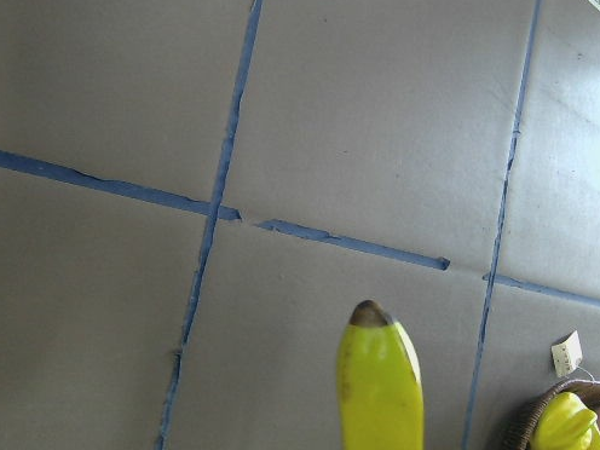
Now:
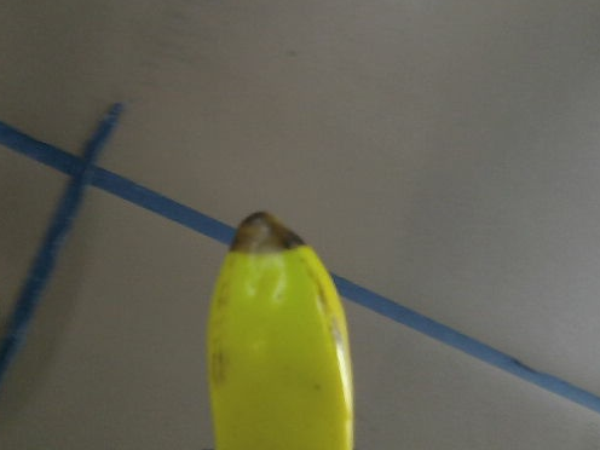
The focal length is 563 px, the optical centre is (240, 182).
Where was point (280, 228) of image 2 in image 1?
moved
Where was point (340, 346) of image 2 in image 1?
moved
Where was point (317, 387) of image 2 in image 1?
moved
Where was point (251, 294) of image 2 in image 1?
moved
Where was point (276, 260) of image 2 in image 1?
moved
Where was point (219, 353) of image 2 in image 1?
moved
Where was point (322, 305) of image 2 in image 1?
moved
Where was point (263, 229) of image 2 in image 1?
moved
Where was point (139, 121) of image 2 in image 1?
out of view
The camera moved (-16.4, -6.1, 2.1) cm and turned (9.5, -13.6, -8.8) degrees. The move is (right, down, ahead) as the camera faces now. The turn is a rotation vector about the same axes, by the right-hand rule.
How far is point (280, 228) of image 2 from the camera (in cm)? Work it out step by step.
In image 1: it moved, so can't triangulate
Estimated depth ~ 13.9 cm
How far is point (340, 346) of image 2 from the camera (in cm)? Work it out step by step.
In image 1: it moved, so can't triangulate
Estimated depth ~ 13.5 cm
